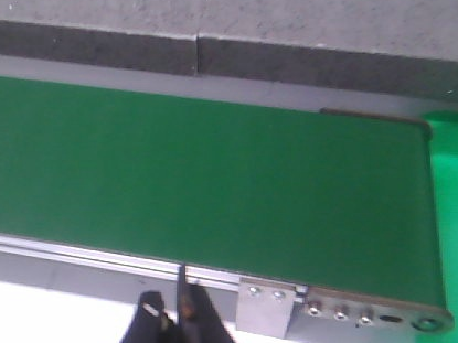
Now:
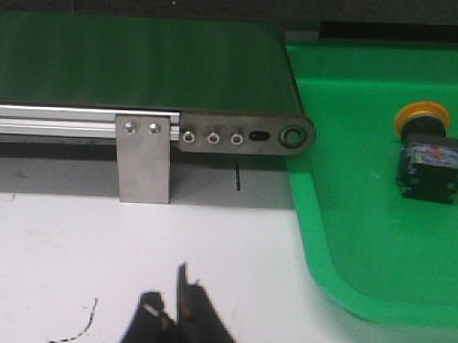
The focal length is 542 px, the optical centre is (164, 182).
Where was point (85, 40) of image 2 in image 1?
[210, 147]
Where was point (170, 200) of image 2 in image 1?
[286, 336]
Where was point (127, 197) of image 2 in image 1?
[242, 328]
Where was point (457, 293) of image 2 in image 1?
out of view
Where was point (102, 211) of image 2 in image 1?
hidden
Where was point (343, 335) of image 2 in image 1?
out of view
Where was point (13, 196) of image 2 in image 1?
hidden
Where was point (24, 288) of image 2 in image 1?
out of view
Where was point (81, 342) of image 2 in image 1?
out of view
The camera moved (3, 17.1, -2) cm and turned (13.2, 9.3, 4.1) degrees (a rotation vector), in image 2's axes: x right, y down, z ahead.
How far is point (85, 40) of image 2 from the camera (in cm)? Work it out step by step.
Same point in image 1: (210, 147)
Lens distortion: small
Corrected for the turn = (210, 147) rotated by (-13.2, -9.3, -4.1) degrees = (123, 273)
Disparity in y = 273 - 40 = 233 px
Pixels from centre = 273 - 182 = 91 px
Depth = (focal length * move down - pixels from centre * move ahead) / disparity = (542 * 17.1 - 91 * (-2)) / 233 = (9268.2 - (-182)) / 233 = 9450.2 / 233 = 40.6 cm
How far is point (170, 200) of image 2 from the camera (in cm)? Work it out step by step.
Same point in image 1: (286, 336)
Lens distortion: small
Corrected for the turn = (286, 336) rotated by (-13.2, -9.3, -4.1) degrees = (219, 470)
Disparity in y = 470 - 200 = 270 px
Pixels from centre = 470 - 182 = 288 px
Depth = (focal length * move down - pixels from centre * move ahead) / disparity = (542 * 17.1 - 288 * (-2)) / 270 = (9268.2 - (-576)) / 270 = 9844.2 / 270 = 36.5 cm
